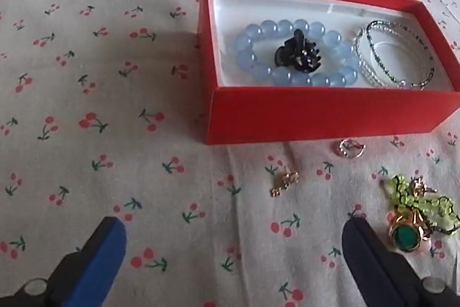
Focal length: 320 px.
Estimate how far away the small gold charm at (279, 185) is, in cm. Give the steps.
Real span: about 2.0 cm
Edge pixels: (270, 192), (298, 173)
Span in pixels = sqrt((298 - 270)^2 + (192 - 173)^2) = 34 px
Depth = focal length * real span / span in pixels = 320 * 2.0 / 34 = 18.8 cm
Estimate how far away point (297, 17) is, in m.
0.198
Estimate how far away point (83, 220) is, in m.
0.151
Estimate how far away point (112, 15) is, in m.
0.220
